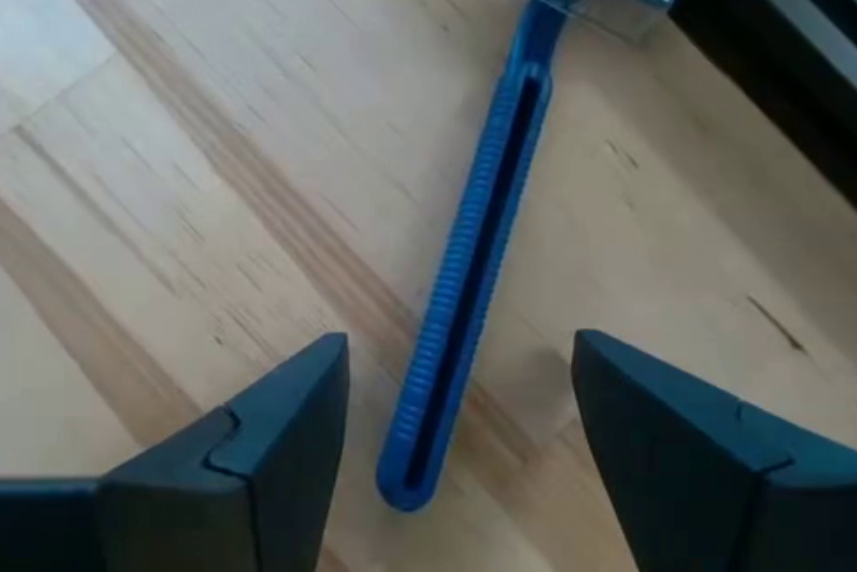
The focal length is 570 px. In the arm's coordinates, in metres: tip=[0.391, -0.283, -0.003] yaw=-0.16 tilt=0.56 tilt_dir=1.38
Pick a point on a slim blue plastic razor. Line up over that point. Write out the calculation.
Slim blue plastic razor: pixel (479, 270)
Where the gripper would land: (471, 348)
Offset right in the picture ≈ 0.001 m
Offset up in the picture ≈ 0.014 m
Picture right, in the arm's axes = (cos(yaw), sin(yaw)) = (cos(-0.16), sin(-0.16)) = (0.987, -0.159)
Picture up, in the arm's axes = (-sin(yaw), cos(yaw)) = (0.159, 0.987)
Move = offset right × picture right + offset up × picture up = 0.001 × (0.987, -0.159) + 0.014 × (0.159, 0.987) = (0.003, 0.014) m
Target = tip + move = (0.391, -0.283) + (0.003, 0.014) = (0.394, -0.269) m
Distance to move = √(0.003² + 0.014²) = 0.014 m
Lined up before the move (within 0.02 m)? 0.014 < 0.02, so yes
